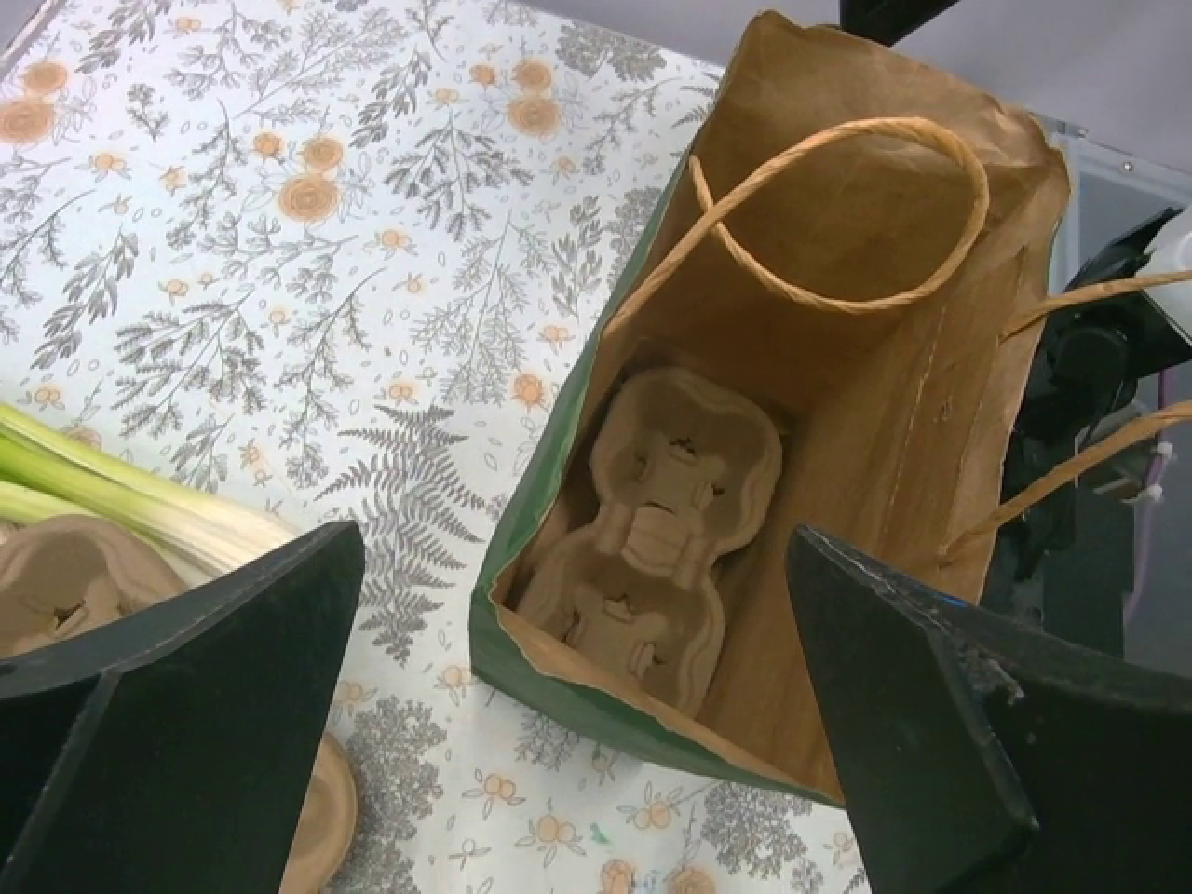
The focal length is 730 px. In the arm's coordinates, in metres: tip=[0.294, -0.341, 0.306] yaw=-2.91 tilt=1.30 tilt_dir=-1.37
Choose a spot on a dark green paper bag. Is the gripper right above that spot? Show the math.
Dark green paper bag: at (907, 218)
Going straight down, the gripper lands at: (515, 687)
Error right in the picture: about 0.133 m
Error up in the picture: about 0.151 m
Picture right, in the arm's axes = (cos(yaw), sin(yaw)) = (cos(-2.91), sin(-2.91)) = (-0.973, -0.230)
Picture up, in the arm's axes = (-sin(yaw), cos(yaw)) = (0.230, -0.973)
Move = error right * picture right + error up * picture up = 0.133 * (-0.973, -0.230) + 0.151 * (0.230, -0.973) = (-0.095, -0.178) m
Goal = tip + move = (0.294, -0.341) + (-0.095, -0.178) = (0.199, -0.519) m
Length of the move = sqrt((-0.095)^2 + (-0.178)^2) = 0.202 m
Lined up (within 0.02 m)? 0.202 >= 0.02, so no
